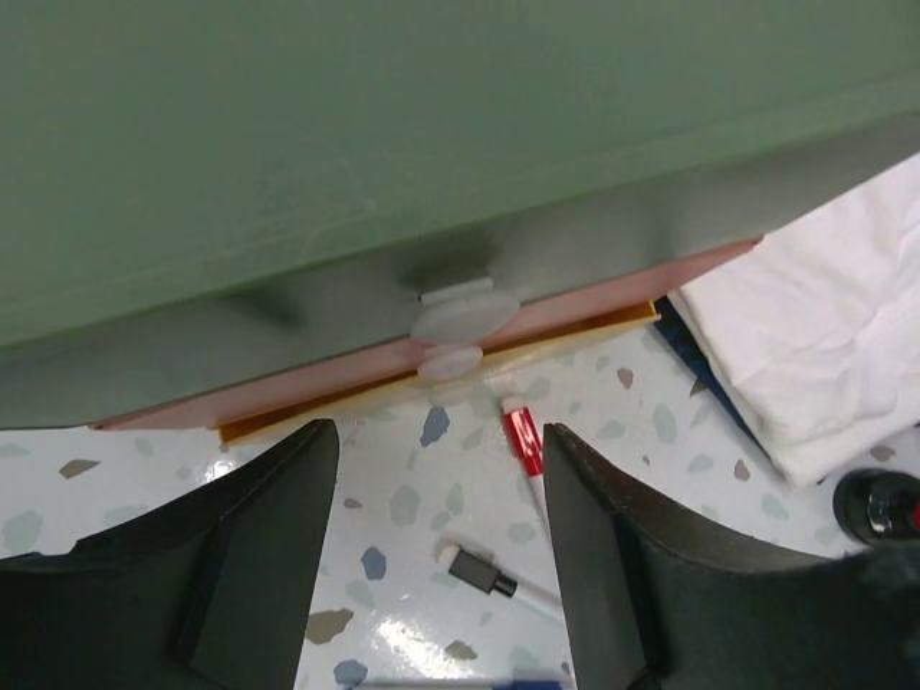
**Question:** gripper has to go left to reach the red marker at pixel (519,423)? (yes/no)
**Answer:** No

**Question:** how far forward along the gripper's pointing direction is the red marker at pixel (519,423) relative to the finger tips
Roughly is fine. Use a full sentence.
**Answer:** Along the gripper's pointing direction, the red marker at pixel (519,423) lies ahead of the fingertips by 0.08 metres.

